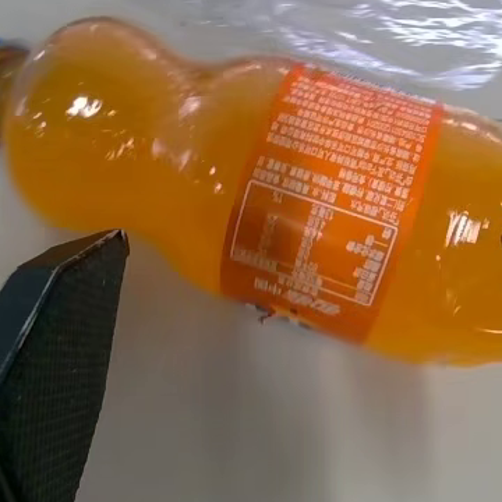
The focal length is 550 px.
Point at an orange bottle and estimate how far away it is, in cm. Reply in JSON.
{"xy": [346, 205], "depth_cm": 10.8}
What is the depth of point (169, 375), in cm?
11.9
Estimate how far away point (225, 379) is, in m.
0.122
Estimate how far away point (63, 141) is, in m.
0.125
